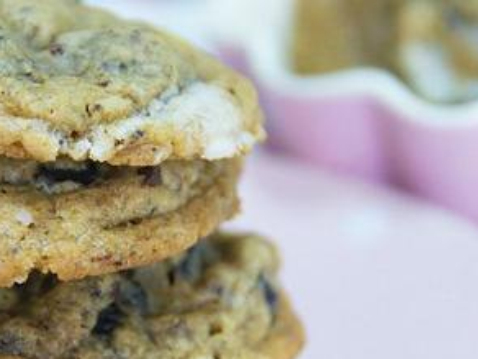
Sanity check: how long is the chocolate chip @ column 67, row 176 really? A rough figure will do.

About 1 centimetre, I think.

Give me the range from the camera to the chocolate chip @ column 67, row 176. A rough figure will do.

About 28 centimetres from the camera.

